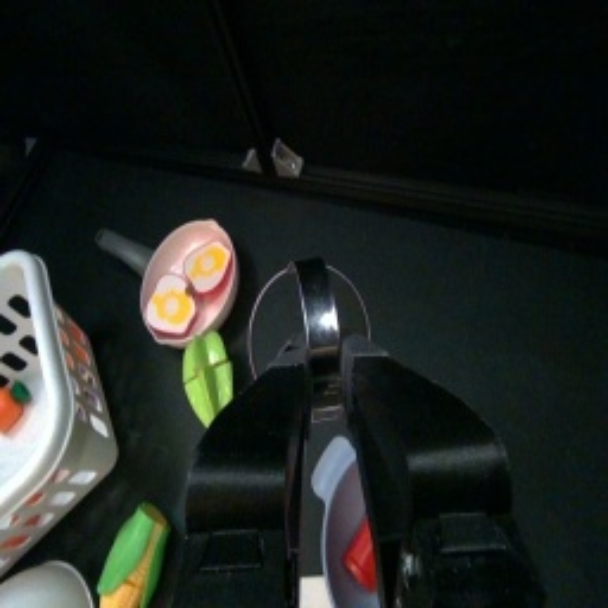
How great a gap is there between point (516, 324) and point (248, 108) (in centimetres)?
33.2

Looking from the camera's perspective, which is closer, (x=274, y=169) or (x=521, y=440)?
(x=521, y=440)

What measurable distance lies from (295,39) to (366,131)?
0.340 ft

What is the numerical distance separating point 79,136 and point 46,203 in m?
0.102

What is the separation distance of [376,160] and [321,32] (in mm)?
128

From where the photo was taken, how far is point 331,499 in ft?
0.923

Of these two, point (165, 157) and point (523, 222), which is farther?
point (165, 157)

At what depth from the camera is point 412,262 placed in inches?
15.77

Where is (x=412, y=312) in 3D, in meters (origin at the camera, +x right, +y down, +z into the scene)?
(0.108, 0.008, 0.382)

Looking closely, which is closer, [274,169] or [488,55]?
[488,55]

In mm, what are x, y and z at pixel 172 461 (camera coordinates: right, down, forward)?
(-133, 119, 369)

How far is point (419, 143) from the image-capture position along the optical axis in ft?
1.280

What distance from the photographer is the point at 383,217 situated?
1.424ft

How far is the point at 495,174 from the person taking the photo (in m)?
0.383

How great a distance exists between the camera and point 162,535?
12.57 inches

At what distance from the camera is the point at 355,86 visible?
14.53 inches

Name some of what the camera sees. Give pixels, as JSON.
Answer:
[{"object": "thin round metal-ring cookie cutter", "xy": [309, 269]}]

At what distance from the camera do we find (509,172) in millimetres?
374
